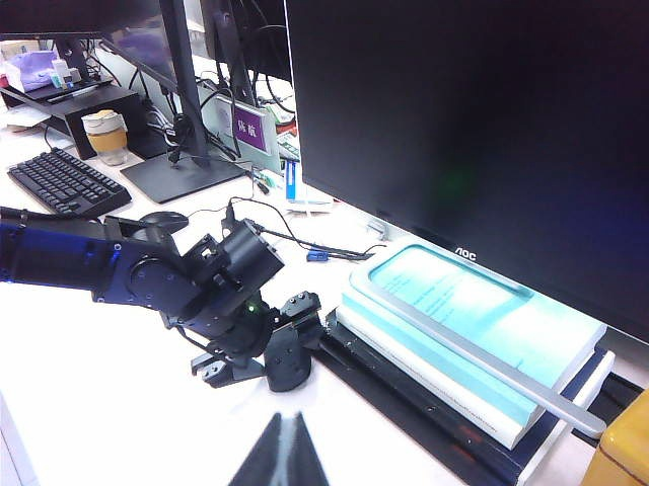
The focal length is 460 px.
Prompt: closest to cam between the surface at (x=264, y=188) and the surface at (x=502, y=427)?
Response: The surface at (x=502, y=427).

Prompt: Tell me the distance from the viewpoint to the surface at (x=602, y=179). No need to be exact. Spell it out.
Response: Three hundred forty-three millimetres.

Prompt: What depth would a depth sensor at the camera report for the surface at (x=188, y=176)? No need to be exact. Spell it out.
Response: One thousand ninety-three millimetres.

Prompt: How far is the surface at (x=174, y=256) from me, looking through this camera? No need to be exact. Spell it out.
Response: Four hundred five millimetres.

Prompt: Compared with the surface at (x=461, y=64), is the surface at (x=287, y=295) closer to the camera?
Response: No.

Prompt: What distance separates the surface at (x=287, y=295) from the surface at (x=461, y=64)? No need to be exact. Spell it out.
Response: Four hundred sixty millimetres.

